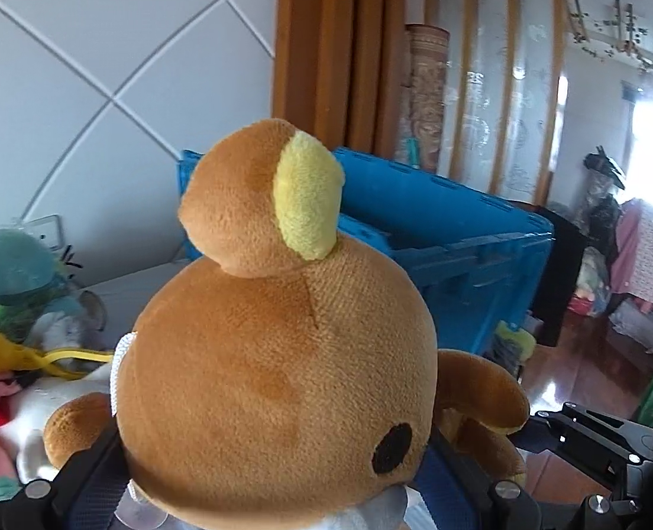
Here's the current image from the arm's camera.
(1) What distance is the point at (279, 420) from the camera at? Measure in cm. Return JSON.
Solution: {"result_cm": 7.2}
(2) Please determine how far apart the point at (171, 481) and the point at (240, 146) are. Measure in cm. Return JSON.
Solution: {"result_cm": 8.1}
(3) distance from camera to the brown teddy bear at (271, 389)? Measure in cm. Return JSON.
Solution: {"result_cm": 7.3}
